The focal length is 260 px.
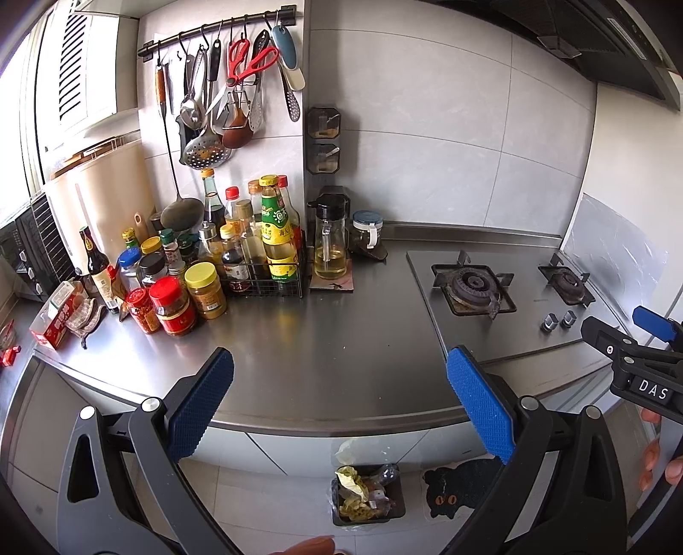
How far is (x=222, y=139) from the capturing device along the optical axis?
0.475 m

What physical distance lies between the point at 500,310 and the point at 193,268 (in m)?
0.711

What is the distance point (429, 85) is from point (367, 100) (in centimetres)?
18.3

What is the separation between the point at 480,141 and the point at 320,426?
2.735ft

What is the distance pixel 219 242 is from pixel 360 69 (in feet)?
1.835

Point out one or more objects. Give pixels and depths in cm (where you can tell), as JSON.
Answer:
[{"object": "glass oil jug", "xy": [330, 243]}, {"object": "steel counter", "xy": [342, 325], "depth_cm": 53.4}, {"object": "small dark trash bin", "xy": [368, 495], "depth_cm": 58.4}]

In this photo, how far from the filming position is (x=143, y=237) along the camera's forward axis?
21.14 inches

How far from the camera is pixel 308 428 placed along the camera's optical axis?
0.355 metres

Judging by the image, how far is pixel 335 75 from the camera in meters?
0.537

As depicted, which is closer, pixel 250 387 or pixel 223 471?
pixel 250 387

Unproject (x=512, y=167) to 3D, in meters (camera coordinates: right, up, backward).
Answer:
(0.570, 0.359, -0.688)

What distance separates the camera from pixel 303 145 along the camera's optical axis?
1.788ft

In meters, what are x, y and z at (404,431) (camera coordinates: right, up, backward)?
(0.105, -0.263, -0.375)

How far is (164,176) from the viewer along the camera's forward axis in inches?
21.70

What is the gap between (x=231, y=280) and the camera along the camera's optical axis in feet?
1.837

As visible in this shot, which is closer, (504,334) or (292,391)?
(292,391)

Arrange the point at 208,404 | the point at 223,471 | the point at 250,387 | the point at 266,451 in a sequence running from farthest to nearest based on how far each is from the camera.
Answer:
the point at 223,471
the point at 266,451
the point at 250,387
the point at 208,404

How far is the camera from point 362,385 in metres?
0.422
